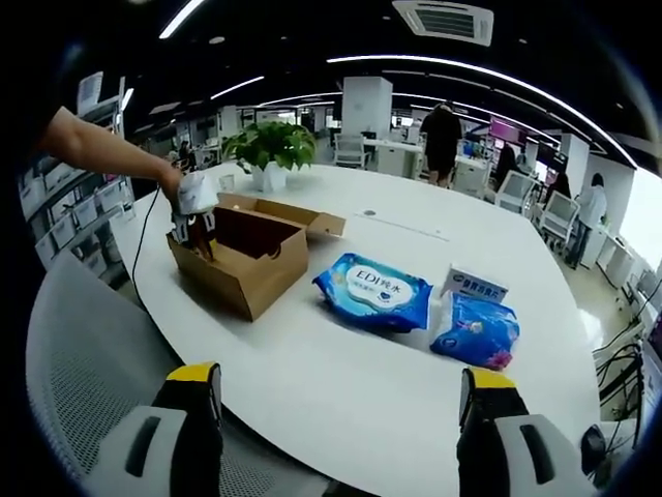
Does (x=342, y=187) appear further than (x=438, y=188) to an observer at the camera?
No

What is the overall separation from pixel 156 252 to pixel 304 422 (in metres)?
0.600

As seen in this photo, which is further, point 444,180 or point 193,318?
point 444,180

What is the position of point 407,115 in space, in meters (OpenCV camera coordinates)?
(1.917, -4.364, 5.019)

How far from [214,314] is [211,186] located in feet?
0.736

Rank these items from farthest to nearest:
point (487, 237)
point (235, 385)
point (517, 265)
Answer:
point (487, 237) → point (517, 265) → point (235, 385)

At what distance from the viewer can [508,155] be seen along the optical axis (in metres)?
1.762

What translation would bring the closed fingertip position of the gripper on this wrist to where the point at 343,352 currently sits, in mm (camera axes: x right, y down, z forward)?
(-7, 61, 153)

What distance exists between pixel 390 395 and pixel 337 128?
624.0cm

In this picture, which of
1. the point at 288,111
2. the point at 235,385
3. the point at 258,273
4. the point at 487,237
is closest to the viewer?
the point at 235,385

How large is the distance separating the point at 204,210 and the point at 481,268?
1.963 feet

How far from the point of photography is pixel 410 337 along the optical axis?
30.1 centimetres

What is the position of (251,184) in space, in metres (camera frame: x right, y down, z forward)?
(-0.425, -0.391, 0.937)

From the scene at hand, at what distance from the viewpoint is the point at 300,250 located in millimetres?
373

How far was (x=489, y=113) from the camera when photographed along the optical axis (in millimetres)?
3872

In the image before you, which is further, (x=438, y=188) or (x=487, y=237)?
(x=438, y=188)

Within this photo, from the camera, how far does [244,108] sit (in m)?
4.557

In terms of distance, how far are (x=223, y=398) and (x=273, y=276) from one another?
0.194m

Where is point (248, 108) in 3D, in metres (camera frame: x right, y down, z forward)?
(-2.614, -4.506, 4.620)

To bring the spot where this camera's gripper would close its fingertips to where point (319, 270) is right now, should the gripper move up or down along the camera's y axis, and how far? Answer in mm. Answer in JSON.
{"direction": "up", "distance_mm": 47}

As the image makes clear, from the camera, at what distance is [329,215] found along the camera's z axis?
0.408 m

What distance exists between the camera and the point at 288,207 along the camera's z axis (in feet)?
1.840

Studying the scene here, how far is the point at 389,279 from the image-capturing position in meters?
0.352

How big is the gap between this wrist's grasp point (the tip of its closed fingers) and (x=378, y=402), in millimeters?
147

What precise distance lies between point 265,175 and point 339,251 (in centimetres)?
53.5

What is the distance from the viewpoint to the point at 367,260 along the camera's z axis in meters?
0.384

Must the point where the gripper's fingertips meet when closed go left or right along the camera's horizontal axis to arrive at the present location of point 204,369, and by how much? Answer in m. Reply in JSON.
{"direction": "left", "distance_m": 0.081}
